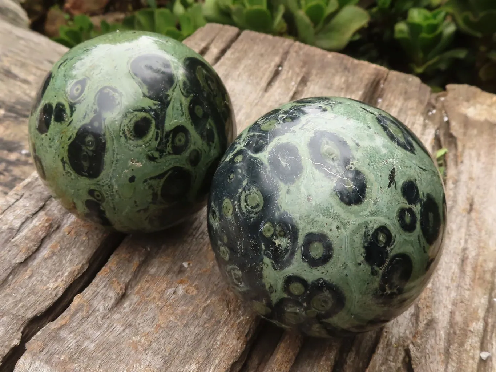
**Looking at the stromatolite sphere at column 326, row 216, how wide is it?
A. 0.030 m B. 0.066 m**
B

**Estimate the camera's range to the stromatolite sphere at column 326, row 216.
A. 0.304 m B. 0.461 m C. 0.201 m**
C

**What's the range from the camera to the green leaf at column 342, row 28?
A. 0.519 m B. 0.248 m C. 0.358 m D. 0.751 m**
C

